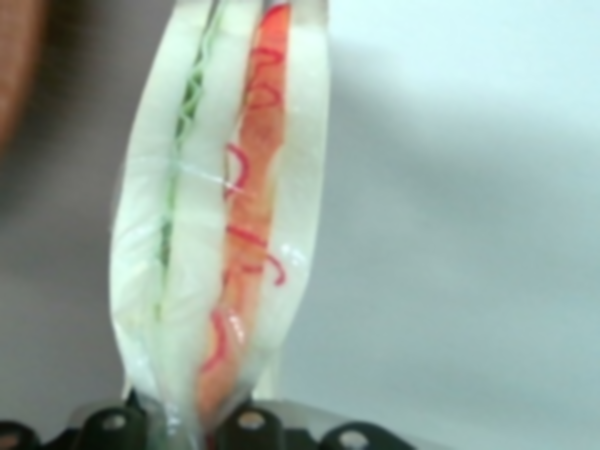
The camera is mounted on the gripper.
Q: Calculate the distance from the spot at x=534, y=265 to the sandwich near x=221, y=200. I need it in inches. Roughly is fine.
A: 8 inches
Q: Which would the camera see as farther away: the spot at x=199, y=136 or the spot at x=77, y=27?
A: the spot at x=77, y=27
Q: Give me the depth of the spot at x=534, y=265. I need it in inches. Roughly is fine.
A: 11 inches
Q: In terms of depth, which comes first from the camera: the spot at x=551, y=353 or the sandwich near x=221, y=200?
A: the sandwich near x=221, y=200
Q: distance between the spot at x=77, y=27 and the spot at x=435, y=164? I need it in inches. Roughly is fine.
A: 7 inches
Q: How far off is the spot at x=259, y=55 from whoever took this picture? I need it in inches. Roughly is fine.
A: 6 inches
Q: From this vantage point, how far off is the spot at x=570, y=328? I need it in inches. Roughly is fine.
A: 12 inches
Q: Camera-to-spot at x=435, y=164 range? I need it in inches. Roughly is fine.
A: 11 inches
